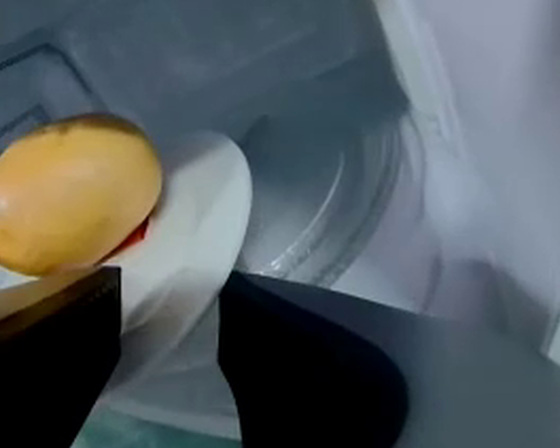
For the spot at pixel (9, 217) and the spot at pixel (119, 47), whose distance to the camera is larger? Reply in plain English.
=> When the spot at pixel (9, 217) and the spot at pixel (119, 47) are compared by camera distance, the farther is the spot at pixel (119, 47).
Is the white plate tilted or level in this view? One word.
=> Tilted
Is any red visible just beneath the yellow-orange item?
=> Yes, a small patch of red shows under it.
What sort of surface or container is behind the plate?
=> A grey, see-through plastic-looking surface
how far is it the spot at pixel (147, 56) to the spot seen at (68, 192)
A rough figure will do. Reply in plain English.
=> A straight line from the spot at pixel (147, 56) to the spot seen at (68, 192) would be 20cm long.
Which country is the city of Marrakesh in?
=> Marrakesh is in Morocco.
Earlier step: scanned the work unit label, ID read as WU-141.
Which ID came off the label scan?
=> The label scan gave WU-141.
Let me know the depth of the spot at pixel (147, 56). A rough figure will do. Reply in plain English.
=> Measured from the camera, the spot at pixel (147, 56) is 24cm away.
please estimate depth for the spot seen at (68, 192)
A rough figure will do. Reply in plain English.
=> Measured from the camera, the spot seen at (68, 192) is 10cm away.
